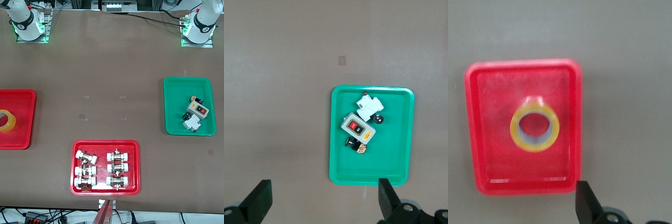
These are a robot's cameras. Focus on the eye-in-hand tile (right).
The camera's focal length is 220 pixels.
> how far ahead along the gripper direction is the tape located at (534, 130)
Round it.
39 centimeters
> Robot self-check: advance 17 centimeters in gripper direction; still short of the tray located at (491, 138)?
yes
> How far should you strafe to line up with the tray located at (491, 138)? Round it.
8 centimeters left
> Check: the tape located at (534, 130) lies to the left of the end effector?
no
